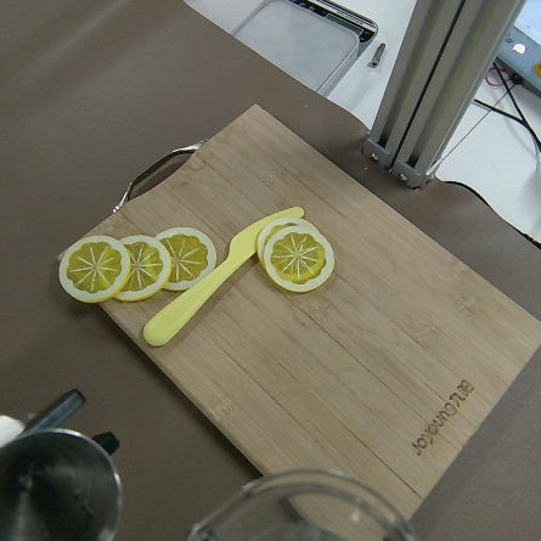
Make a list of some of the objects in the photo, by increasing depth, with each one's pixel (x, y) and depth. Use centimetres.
- yellow plastic knife: [158, 331]; 42.6 cm
- lemon slice: [93, 269]; 44.9 cm
- lemon slice: [150, 261]; 45.3 cm
- lemon slice: [297, 259]; 45.8 cm
- lemon slice: [192, 254]; 46.2 cm
- lemon slice: [275, 225]; 47.1 cm

